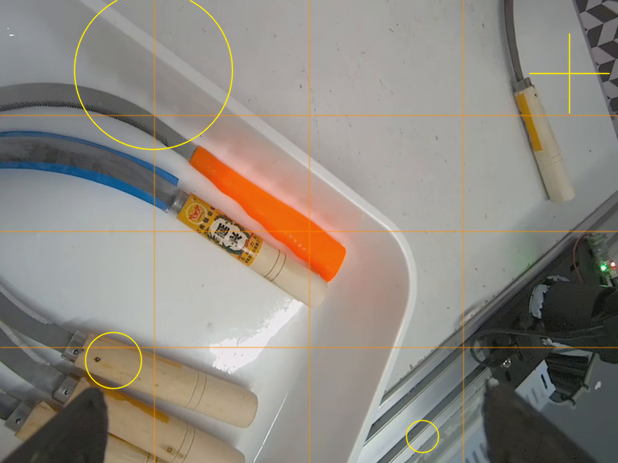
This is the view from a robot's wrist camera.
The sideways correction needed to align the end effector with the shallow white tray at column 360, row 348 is 0.064 metres right.
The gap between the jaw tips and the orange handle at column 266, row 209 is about 0.200 metres.
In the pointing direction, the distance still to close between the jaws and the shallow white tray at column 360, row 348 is 0.140 metres.
